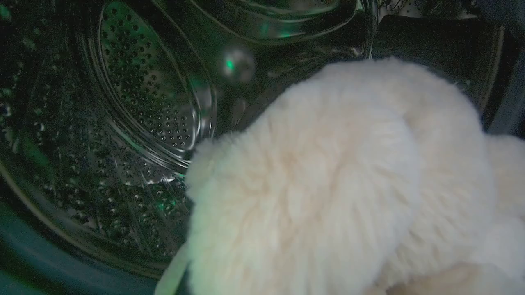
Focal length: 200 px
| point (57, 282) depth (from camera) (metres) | 0.131 |
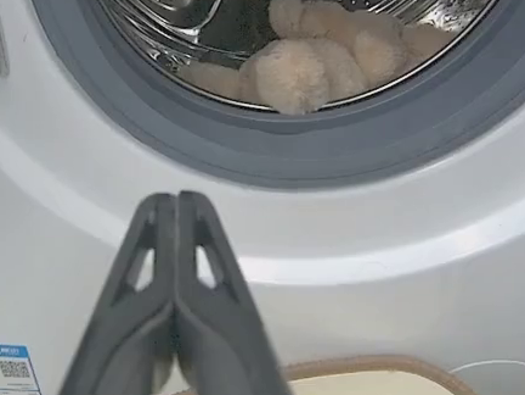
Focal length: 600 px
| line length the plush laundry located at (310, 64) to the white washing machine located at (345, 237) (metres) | 0.142 |
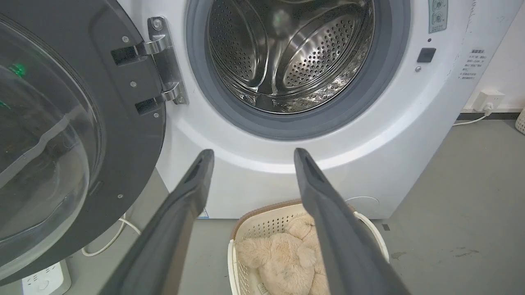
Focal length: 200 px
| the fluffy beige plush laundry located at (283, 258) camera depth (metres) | 0.444 |
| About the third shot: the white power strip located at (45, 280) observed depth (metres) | 0.513 |
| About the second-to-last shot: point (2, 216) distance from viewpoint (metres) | 0.443 |
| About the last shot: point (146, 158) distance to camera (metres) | 0.359 |
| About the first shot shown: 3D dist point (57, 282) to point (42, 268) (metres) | 0.014 |
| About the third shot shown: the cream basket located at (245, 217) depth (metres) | 0.481 |
